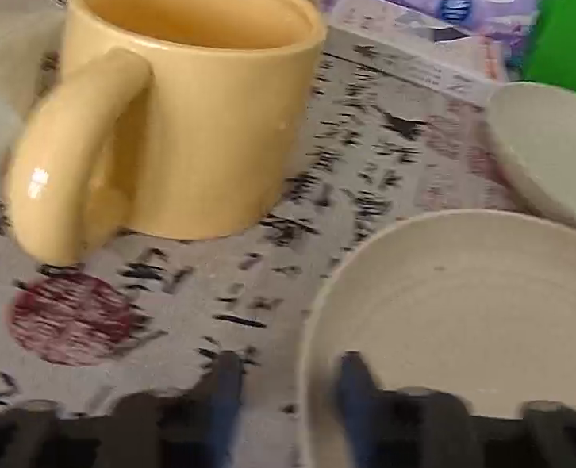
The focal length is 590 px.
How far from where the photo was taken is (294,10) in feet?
0.739

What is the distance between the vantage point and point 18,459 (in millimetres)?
74

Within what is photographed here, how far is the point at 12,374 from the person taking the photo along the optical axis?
0.513 feet

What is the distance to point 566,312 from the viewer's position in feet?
0.718

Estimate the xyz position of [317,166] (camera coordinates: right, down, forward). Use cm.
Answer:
(1.4, -3.2, 27.4)

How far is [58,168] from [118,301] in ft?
0.189

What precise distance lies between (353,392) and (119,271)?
11.2 centimetres

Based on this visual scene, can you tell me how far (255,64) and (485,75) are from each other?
254 mm

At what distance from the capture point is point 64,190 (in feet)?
0.489

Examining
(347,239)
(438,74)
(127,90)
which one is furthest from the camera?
(438,74)

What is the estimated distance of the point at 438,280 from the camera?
213mm

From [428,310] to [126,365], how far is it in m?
0.105

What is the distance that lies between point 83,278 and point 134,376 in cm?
4.3

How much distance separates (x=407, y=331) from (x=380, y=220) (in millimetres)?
73

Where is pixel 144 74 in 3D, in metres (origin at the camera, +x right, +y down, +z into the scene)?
(-0.042, -0.047, 0.168)

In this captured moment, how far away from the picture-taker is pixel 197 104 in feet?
0.588

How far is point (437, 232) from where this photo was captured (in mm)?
214

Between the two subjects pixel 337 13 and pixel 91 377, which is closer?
pixel 91 377

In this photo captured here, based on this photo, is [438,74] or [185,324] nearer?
[185,324]

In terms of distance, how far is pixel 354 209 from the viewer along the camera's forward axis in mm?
258

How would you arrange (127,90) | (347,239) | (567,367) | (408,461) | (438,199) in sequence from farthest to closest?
(438,199)
(347,239)
(567,367)
(127,90)
(408,461)

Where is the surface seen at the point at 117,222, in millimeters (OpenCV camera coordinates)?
(-60, -4, 204)

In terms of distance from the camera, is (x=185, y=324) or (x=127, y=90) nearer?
(x=127, y=90)
